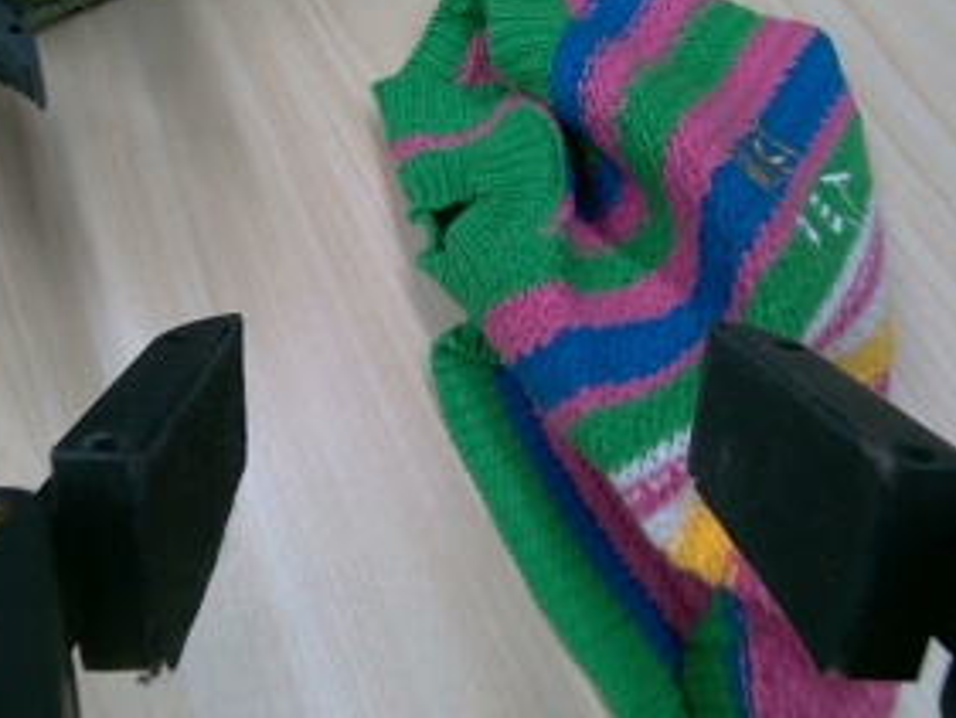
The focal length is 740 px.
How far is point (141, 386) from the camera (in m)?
0.08
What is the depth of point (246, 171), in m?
0.25
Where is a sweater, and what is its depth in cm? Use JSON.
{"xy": [665, 273], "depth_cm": 18.0}
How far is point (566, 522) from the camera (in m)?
0.19
